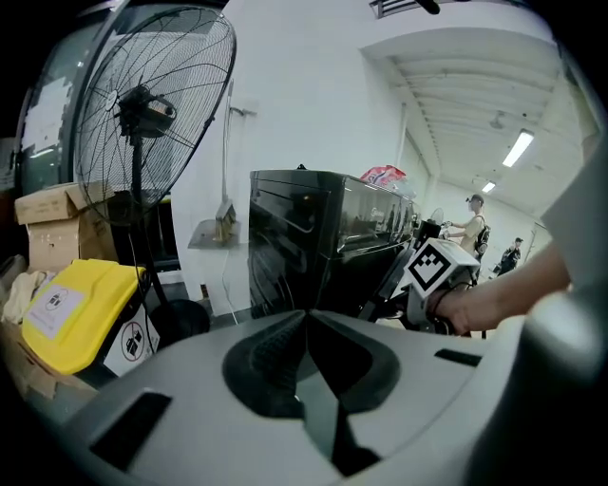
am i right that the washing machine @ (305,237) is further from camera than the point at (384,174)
no
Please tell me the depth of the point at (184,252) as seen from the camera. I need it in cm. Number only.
66.8
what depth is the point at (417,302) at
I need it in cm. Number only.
17.2
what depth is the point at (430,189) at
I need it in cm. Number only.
369.4
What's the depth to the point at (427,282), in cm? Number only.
16.2
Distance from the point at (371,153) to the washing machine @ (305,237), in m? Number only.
1.534
